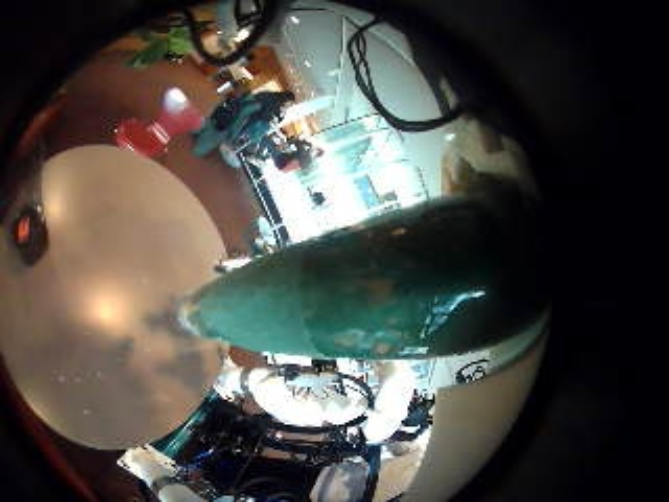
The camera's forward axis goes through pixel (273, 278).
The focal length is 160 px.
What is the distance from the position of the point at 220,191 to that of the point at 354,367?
380.0 cm

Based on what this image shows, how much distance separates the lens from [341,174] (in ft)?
11.51

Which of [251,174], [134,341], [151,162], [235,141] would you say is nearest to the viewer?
[134,341]

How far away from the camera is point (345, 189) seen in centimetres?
372.6

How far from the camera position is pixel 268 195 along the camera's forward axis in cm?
310.0

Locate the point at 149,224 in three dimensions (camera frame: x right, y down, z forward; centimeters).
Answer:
(-37.9, -16.6, 38.7)

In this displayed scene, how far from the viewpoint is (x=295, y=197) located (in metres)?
3.28

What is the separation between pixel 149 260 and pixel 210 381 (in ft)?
1.37

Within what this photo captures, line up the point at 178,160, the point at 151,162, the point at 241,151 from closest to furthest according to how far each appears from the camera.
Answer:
the point at 151,162
the point at 178,160
the point at 241,151

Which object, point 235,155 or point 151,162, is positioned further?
point 235,155

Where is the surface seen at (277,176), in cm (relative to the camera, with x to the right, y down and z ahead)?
(9.3, -222.8, 304.5)

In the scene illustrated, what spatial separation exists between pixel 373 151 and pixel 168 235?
471.2cm

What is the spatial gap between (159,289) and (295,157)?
9.452 ft

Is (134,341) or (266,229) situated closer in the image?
(134,341)

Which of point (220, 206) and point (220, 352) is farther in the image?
point (220, 206)

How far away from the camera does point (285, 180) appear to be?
10.859ft

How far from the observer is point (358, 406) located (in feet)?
0.95

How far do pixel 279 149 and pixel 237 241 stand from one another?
1.93 meters

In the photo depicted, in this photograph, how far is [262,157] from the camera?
2.48m

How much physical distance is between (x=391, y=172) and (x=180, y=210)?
4.85 metres

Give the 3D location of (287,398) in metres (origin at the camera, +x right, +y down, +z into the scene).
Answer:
(0.039, 0.315, 0.346)

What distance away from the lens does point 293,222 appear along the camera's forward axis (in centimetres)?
304.6

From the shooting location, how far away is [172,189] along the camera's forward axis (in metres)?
0.48
